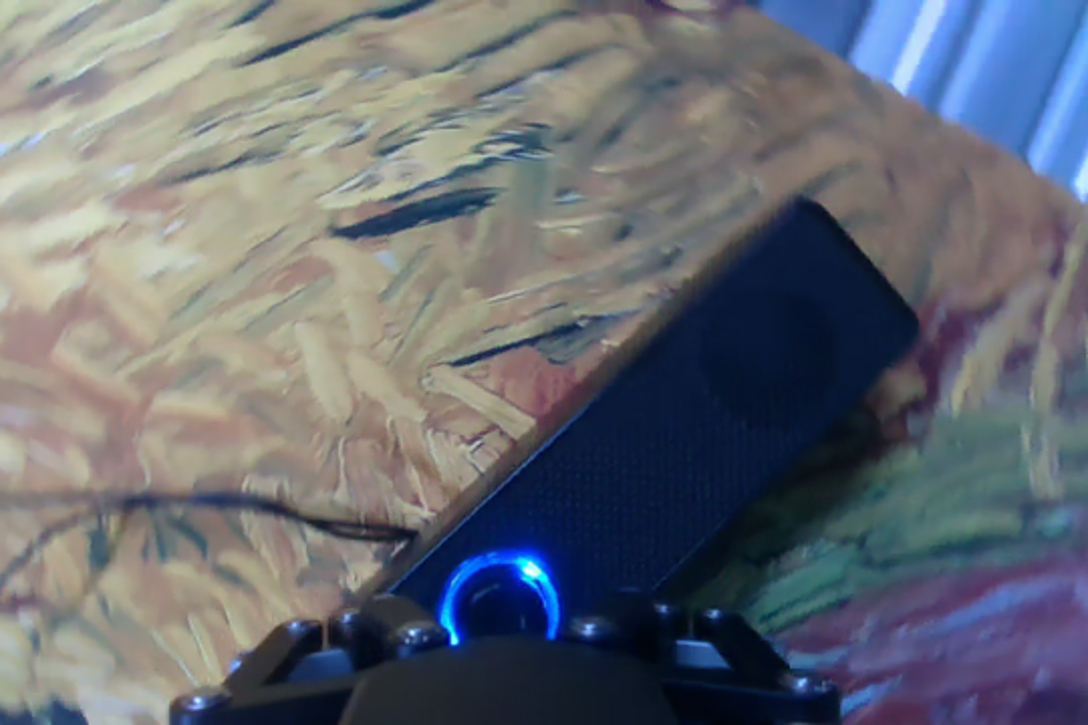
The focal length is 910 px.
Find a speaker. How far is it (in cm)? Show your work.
Position in the image: (599, 510)
Opposite edges: (590, 397), (717, 535)
Span in pixels = √((717 − 590)² + (535 − 397)²) = 188 px
Physical span ≈ 5.8 cm
Depth = focal length × physical span ÷ span in pixels = 910 × 5.8 ÷ 188 = 28.1 cm
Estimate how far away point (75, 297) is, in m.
0.33
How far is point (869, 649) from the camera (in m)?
0.34
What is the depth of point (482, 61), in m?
0.34
